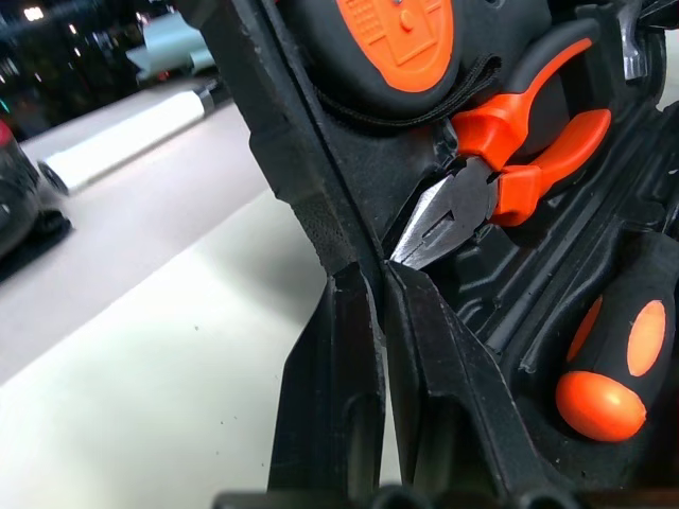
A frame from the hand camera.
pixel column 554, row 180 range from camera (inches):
5.7
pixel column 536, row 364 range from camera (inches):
4.6
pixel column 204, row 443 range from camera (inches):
5.4
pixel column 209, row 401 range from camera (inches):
5.9
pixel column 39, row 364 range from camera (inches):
7.1
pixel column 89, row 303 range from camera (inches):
8.2
